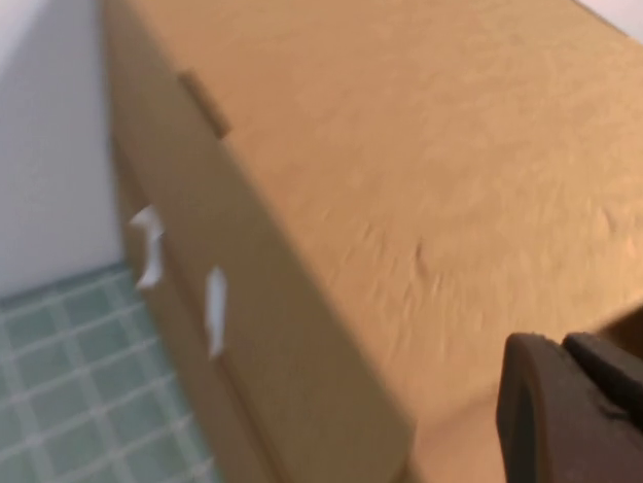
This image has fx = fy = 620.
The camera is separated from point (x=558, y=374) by 4 inches.
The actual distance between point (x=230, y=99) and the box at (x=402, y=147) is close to 4 inches.
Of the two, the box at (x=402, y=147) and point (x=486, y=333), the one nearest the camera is point (x=486, y=333).
